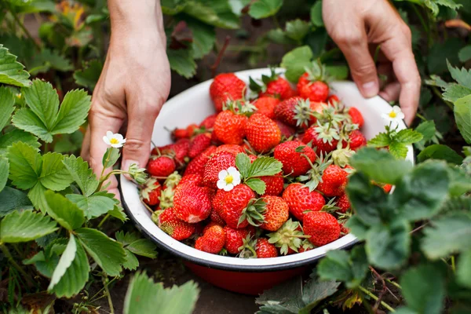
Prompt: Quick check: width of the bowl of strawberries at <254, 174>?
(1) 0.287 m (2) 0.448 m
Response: (1) 0.287 m

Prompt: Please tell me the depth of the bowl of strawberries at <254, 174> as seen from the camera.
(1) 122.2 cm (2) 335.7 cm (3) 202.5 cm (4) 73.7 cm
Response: (4) 73.7 cm

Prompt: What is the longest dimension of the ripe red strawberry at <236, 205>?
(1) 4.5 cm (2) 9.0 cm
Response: (1) 4.5 cm

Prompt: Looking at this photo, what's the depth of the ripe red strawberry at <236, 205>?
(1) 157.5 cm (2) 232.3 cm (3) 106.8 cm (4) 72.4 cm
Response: (4) 72.4 cm

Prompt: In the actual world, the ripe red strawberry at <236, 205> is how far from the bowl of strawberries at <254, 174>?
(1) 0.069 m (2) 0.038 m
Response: (2) 0.038 m

